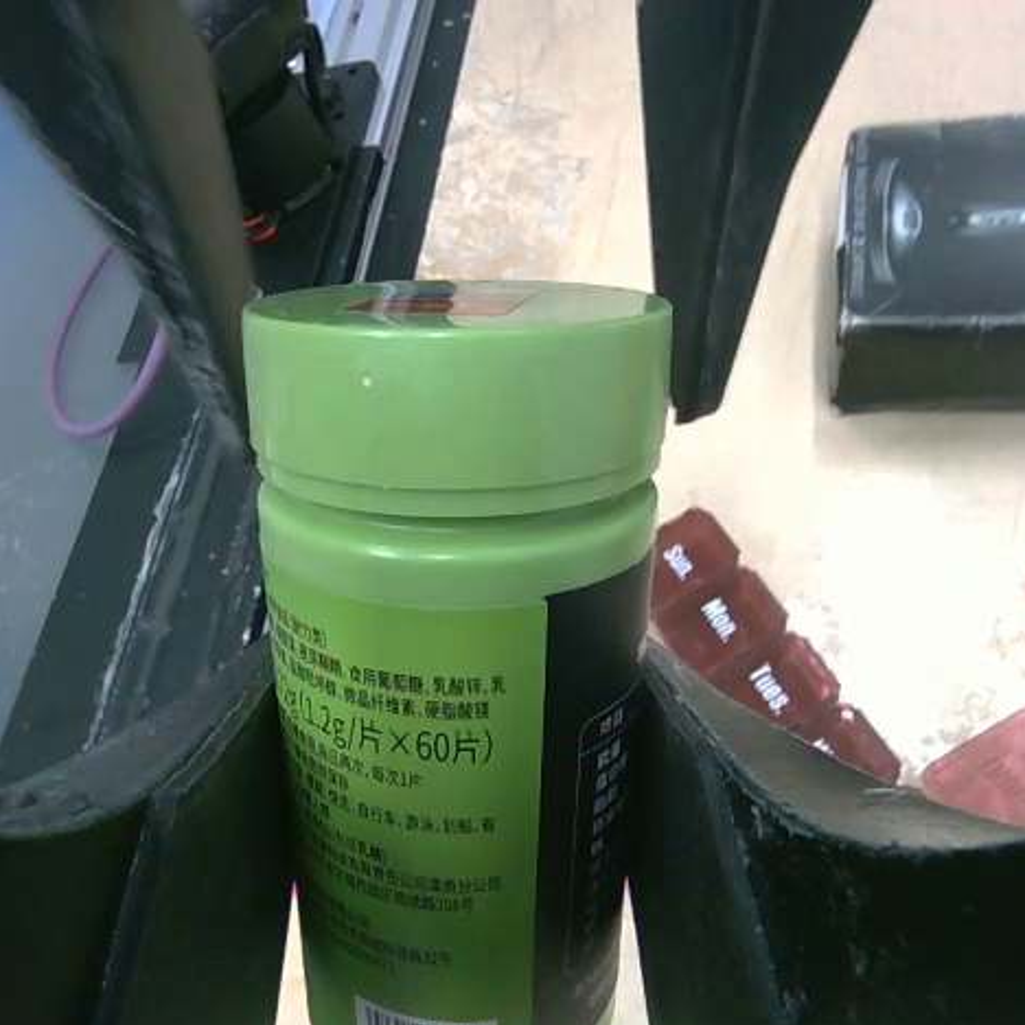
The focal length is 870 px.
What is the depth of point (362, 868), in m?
0.10
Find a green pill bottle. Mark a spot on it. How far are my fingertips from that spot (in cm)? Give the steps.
Where the fingertips would meet: pixel (462, 642), depth ≈ 14.9 cm
Green pill bottle: pixel (461, 436), depth ≈ 8.1 cm
Forward = object depth − fingertip depth = 8.1 − 14.9 = -6.8 cm
Right of the fingertips ≈ 0.0 cm
Down from the fingertips ≈ -2.7 cm
Distance = √(forward² + right² + down²) = √((-6.8)² + 0.0² + (-2.7)²) = 7.3 cm
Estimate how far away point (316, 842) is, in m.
0.11
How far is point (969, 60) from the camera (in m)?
0.40
